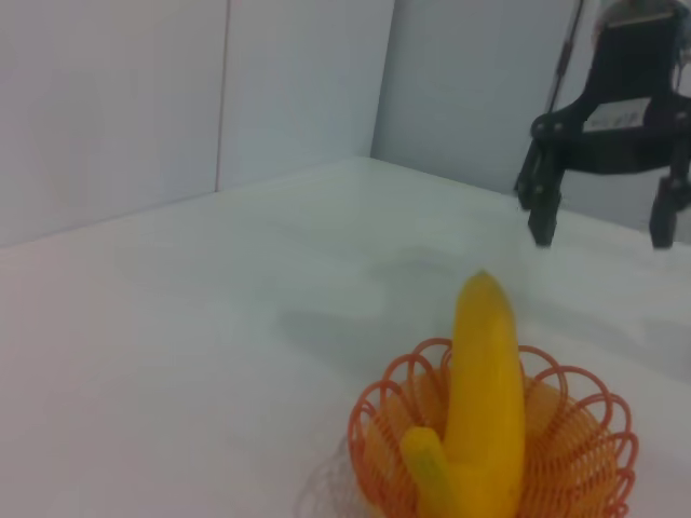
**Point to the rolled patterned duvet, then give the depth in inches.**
This photo doesn't show any rolled patterned duvet.

